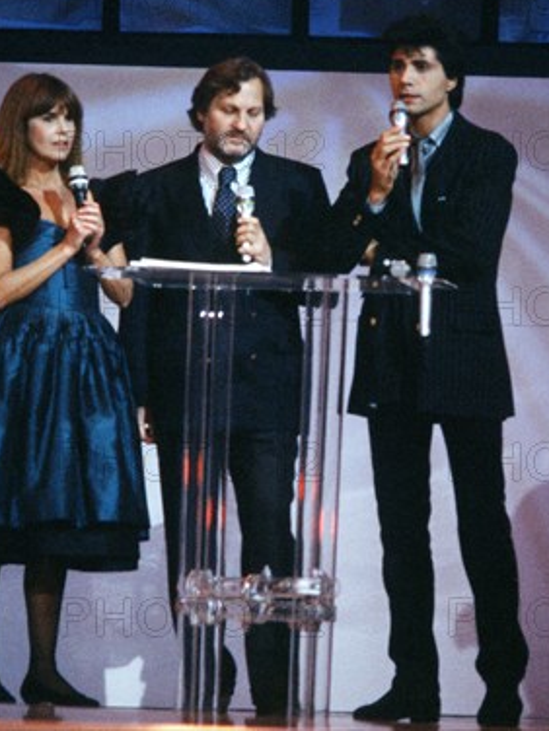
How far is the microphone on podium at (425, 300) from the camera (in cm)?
875.8
